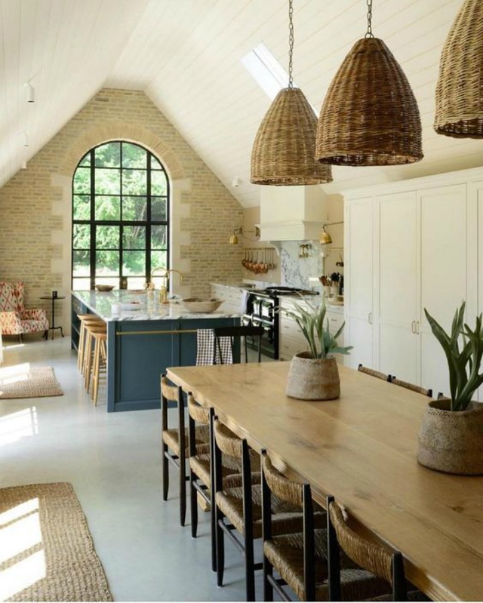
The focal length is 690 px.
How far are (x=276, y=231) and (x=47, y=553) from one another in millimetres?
7424

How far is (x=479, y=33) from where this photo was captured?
1.85 m

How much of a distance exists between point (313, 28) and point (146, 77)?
18.3 ft

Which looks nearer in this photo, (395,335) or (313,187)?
(395,335)

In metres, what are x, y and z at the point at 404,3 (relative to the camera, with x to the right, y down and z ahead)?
(1.30, -2.37, 5.45)

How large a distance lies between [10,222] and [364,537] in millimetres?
11131

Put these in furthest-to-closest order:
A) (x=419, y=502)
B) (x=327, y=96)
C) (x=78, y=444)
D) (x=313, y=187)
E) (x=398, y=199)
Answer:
(x=313, y=187) → (x=398, y=199) → (x=78, y=444) → (x=327, y=96) → (x=419, y=502)

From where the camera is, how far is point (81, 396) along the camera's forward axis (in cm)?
745

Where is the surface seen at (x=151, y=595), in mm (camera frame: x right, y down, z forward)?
(-414, 1353, 3162)

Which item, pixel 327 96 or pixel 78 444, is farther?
pixel 78 444

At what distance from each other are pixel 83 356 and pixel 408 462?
22.9 ft

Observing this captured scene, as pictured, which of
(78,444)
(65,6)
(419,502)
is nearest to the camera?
(419,502)

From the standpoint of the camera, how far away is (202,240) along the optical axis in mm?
13305

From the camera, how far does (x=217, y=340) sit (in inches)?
217

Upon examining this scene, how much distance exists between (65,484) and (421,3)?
14.6 feet

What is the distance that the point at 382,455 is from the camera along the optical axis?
8.48 feet

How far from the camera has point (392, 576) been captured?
1747 mm

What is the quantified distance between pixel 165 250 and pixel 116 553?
9.97 metres

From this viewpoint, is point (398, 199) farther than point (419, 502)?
Yes

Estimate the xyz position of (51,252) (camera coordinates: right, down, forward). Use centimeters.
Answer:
(-341, -87, 1235)

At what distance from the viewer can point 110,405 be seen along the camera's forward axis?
6.72 meters

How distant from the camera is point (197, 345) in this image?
7.12 metres

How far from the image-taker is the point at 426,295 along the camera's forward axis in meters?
6.31
